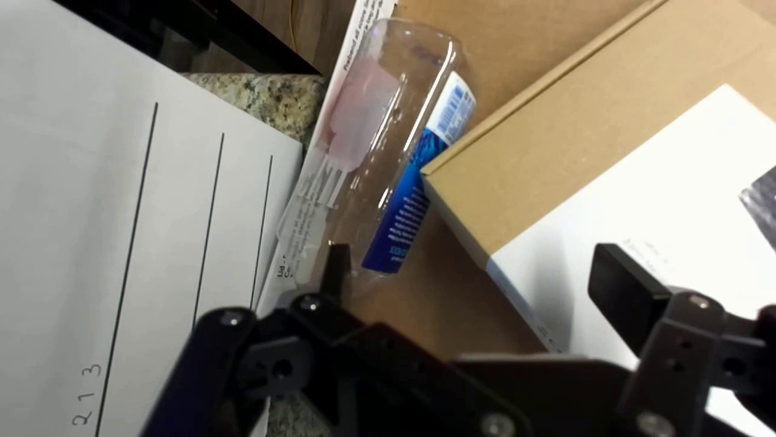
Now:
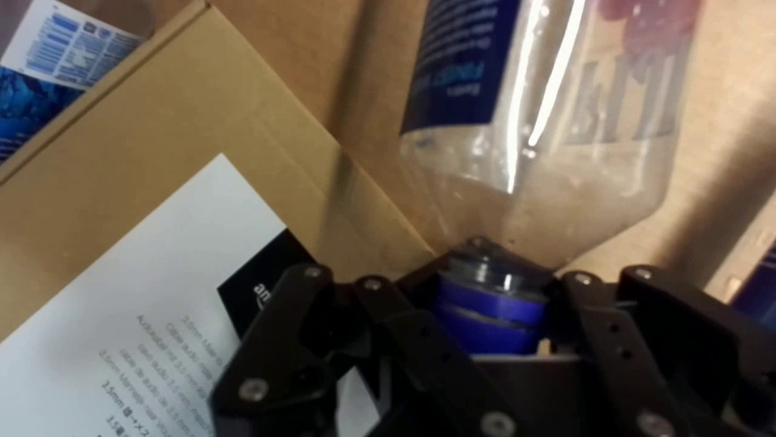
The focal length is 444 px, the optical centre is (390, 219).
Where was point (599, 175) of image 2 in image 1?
out of view
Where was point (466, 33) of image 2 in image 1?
out of view
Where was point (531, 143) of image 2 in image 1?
out of view
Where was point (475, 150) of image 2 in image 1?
out of view
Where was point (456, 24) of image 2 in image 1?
out of view
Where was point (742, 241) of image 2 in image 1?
out of view
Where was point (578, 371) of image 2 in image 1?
on the gripper
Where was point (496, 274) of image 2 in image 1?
out of view
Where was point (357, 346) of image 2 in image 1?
on the gripper
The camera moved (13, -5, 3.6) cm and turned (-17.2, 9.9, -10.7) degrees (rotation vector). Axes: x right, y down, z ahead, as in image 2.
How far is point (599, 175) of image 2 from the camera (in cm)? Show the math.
In image 1: out of view, so can't triangulate
Depth by eye ≈ 11.6 cm
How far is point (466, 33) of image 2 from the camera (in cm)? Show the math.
In image 1: out of view, so can't triangulate
Depth by eye ≈ 11.2 cm
